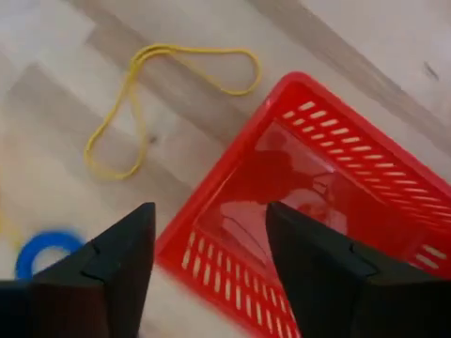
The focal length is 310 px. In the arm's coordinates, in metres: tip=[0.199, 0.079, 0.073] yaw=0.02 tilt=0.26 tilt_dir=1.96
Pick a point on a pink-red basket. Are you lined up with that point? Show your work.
Pink-red basket: pixel (310, 159)
Spot straight below the gripper: (219, 184)
Gap right in the picture ~ 0.056 m
Gap up in the picture ~ 0.015 m
Picture right, in the arm's axes = (cos(yaw), sin(yaw)) = (cos(0.02), sin(0.02)) = (1.000, 0.020)
Picture up, in the arm's axes = (-sin(yaw), cos(yaw)) = (-0.020, 1.000)
Move = gap right * picture right + gap up * picture up = 0.056 * (1.000, 0.020) + 0.015 * (-0.020, 1.000) = (0.056, 0.016) m
Goal = tip + move = (0.199, 0.079) + (0.056, 0.016) = (0.255, 0.095) m
Distance to move = sqrt(0.056**2 + 0.016**2) = 0.058 m
Lined up (within 0.02 m)? 0.058 >= 0.02, so no
